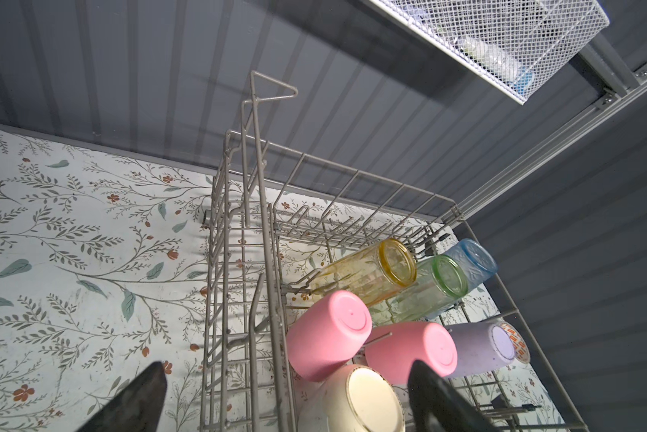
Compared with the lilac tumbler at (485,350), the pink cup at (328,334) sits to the left in the photo.
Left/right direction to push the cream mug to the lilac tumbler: right.
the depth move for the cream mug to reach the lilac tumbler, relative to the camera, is farther
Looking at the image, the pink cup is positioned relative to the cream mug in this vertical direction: up.
